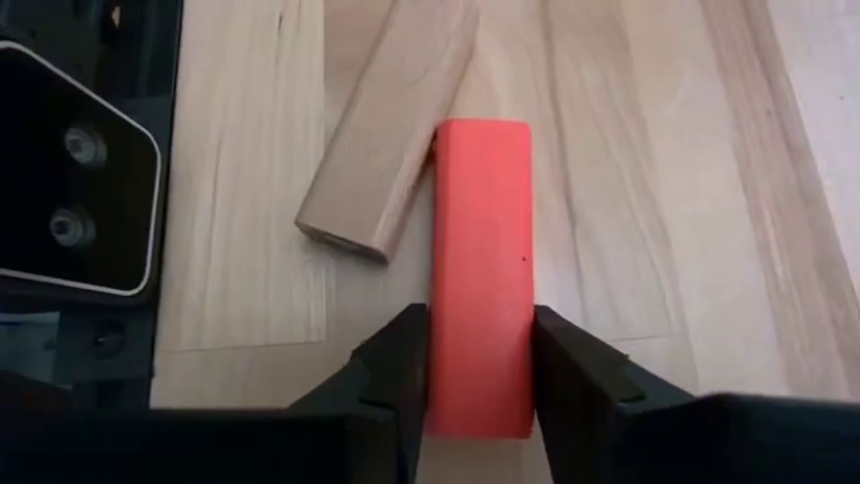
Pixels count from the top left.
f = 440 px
is the red block near column 480, row 270 down or up from the tan block near column 391, row 128 in the frame

down

With the gripper camera view in mind, would the red block near column 480, row 270 be narrower than 5 cm?

yes

